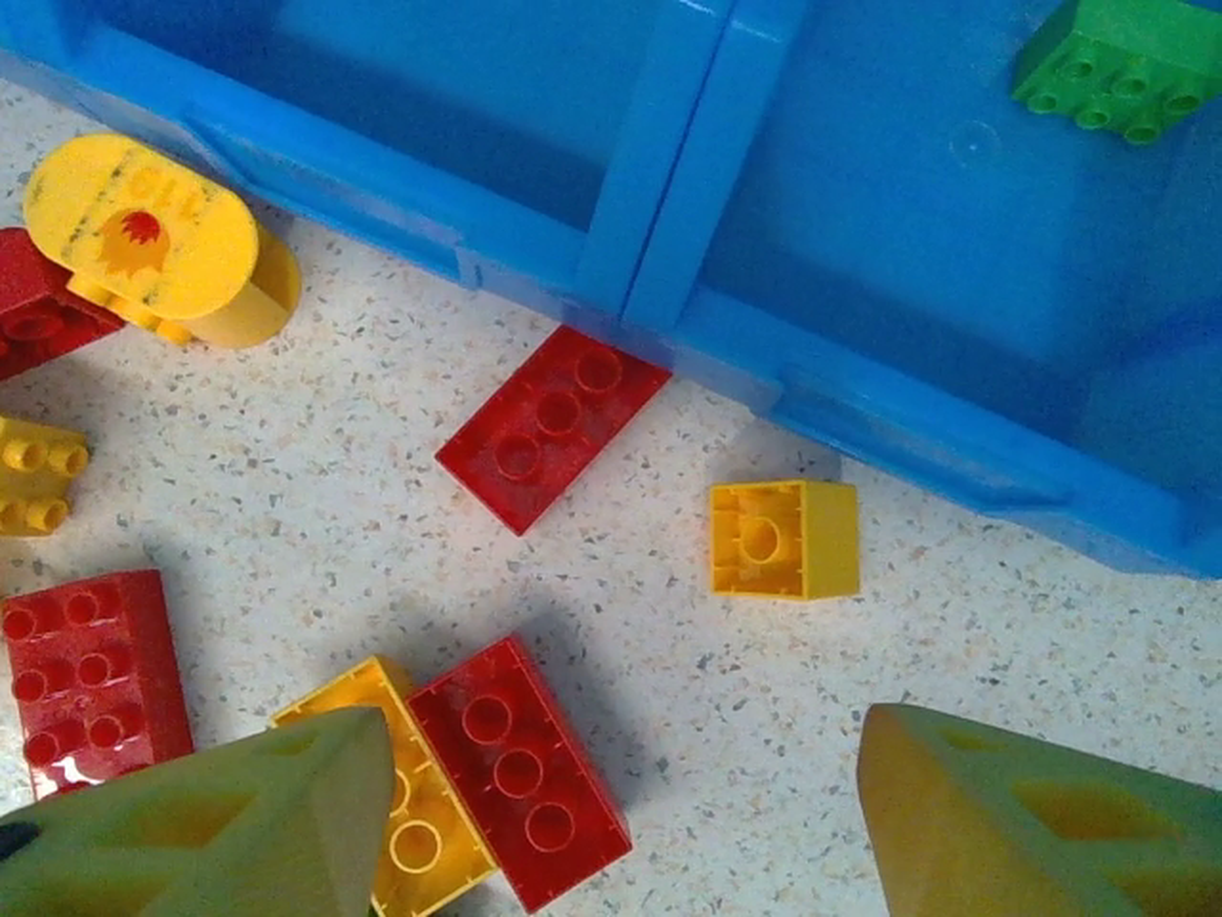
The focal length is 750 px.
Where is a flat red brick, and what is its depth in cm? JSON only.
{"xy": [554, 423], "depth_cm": 20.4}
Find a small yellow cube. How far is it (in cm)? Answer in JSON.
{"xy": [781, 541], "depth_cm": 20.1}
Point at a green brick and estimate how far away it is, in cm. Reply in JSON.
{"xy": [1117, 67], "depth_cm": 21.4}
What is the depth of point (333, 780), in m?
0.08
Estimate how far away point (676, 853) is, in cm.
21.4
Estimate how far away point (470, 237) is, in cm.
17.3
